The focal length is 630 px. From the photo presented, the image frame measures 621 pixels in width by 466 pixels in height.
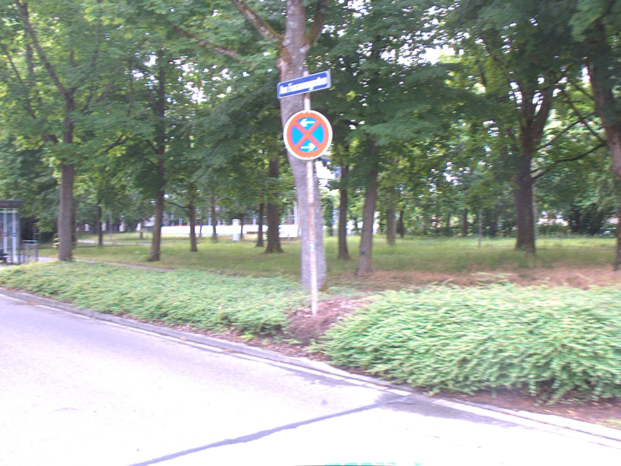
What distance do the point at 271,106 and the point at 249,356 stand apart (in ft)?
30.2

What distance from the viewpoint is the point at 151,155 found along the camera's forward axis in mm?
25957

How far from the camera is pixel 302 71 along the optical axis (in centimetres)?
970

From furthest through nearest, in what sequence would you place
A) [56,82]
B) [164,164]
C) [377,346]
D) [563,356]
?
1. [164,164]
2. [56,82]
3. [377,346]
4. [563,356]

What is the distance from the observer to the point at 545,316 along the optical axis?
18.3 ft

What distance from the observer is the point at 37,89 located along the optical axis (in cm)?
1633

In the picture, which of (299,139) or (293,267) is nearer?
(299,139)

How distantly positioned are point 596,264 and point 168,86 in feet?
62.9

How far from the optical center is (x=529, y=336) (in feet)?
18.7

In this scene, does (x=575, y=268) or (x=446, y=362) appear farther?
(x=575, y=268)

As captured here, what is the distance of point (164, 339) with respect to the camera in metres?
9.79

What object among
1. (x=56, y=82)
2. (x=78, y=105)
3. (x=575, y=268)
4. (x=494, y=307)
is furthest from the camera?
(x=78, y=105)

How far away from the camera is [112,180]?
28.5 metres

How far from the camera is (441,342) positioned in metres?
6.15

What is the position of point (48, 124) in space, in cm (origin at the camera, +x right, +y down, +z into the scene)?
(-709, -280, 1734)

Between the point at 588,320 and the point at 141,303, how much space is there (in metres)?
7.74

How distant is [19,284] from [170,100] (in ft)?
47.9

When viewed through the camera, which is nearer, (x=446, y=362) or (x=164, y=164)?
(x=446, y=362)

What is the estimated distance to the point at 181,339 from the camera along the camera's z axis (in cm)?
951

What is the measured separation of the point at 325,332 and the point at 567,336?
3.04 metres

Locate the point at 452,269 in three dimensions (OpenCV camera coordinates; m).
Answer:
(3.67, 0.89, 16.03)

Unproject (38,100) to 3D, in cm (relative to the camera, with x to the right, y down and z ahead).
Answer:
(-735, -342, 1731)

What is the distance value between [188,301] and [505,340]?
18.8ft
